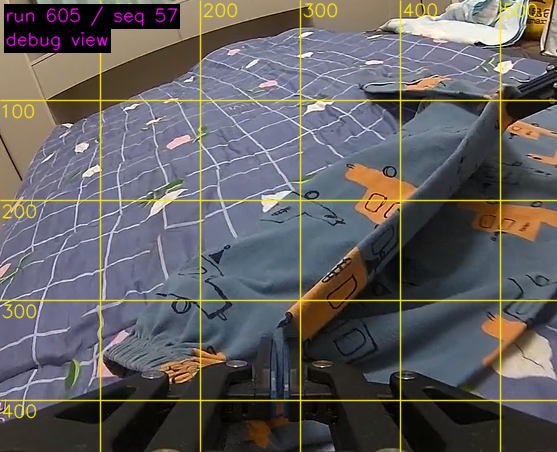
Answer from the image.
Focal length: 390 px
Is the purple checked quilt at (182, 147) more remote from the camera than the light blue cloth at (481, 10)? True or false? False.
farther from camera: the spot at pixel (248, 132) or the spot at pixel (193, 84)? spot at pixel (193, 84)
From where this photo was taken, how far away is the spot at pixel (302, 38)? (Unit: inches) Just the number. 44.6
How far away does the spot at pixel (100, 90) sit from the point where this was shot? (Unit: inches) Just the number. 69.0
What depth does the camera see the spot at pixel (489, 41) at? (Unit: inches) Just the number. 36.3
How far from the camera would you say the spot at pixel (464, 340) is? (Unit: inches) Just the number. 7.2
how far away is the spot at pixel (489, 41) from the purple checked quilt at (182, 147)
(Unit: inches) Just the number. 37.1
